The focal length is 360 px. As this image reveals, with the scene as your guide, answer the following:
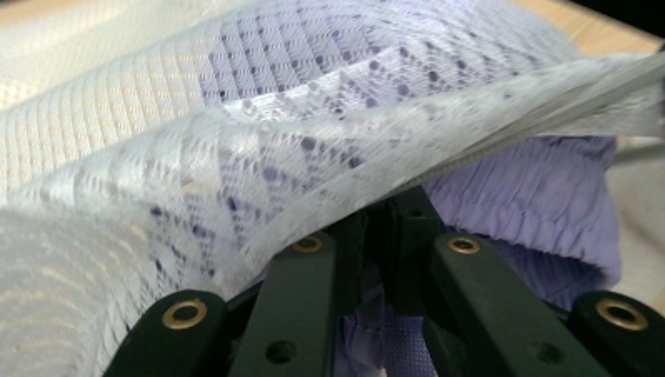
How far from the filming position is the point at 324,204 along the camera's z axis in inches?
3.09

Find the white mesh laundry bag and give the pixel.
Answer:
(154, 157)

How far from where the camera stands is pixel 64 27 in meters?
0.29

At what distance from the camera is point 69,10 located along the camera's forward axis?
30.8 centimetres

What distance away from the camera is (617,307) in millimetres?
57

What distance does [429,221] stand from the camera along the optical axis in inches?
3.03

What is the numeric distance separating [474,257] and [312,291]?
31mm

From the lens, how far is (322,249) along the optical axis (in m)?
0.07

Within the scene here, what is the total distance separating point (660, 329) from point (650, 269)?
0.521 feet

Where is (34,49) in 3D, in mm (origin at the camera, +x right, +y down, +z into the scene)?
(-225, -105, 276)

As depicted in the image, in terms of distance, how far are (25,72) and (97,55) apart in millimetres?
47

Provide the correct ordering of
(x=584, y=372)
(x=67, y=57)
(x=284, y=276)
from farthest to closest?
(x=67, y=57) > (x=284, y=276) > (x=584, y=372)

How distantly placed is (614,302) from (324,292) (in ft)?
0.16

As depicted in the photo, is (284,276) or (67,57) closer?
(284,276)

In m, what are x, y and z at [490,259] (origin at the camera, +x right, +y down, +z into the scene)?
(0.030, 0.014, 0.068)

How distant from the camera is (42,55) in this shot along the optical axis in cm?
27.2

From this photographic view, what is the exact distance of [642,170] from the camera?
20.4cm

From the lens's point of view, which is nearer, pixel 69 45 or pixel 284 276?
pixel 284 276
